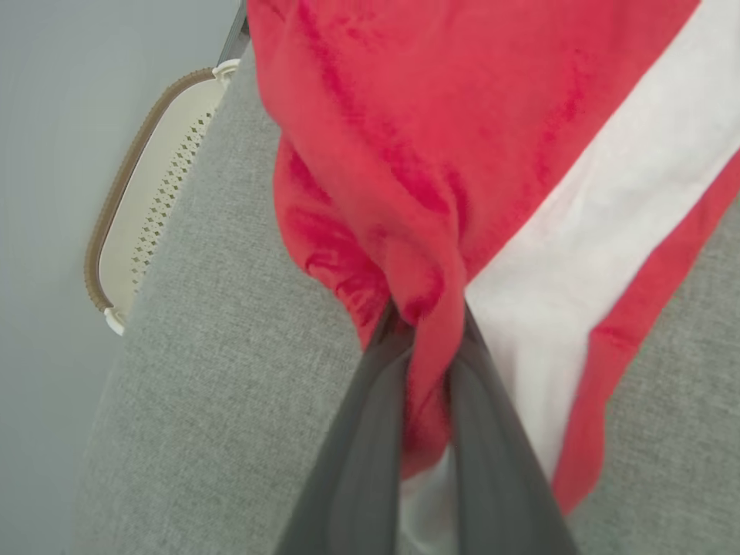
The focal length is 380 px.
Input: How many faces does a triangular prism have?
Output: Five faces
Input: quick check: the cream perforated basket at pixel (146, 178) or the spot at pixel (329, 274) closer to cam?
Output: spot at pixel (329, 274)
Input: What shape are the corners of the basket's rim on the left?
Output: The corners of the rim are rounded.
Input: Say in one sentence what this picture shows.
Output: A gripper is closed on a piece of red and white fabric lying on a grey cloth-covered surface.
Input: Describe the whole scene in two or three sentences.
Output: Two dark gripper fingers reach in from the bottom and pinch a fold of soft red fabric with a white section. The fabric lies on a grey woven surface. Beyond its edge on the left is a cream perforated basket with a brown rim, against a plain grey area.
